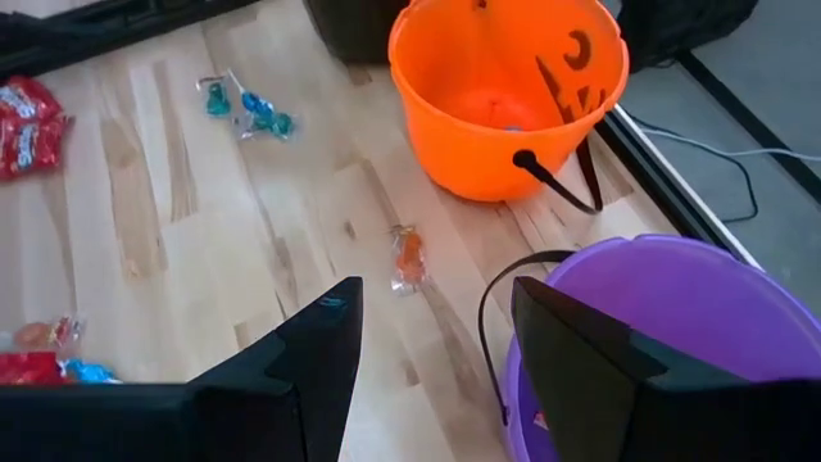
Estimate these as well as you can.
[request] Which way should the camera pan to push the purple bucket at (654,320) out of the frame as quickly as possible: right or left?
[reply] Left
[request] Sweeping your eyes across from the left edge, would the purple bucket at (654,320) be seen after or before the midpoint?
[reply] After
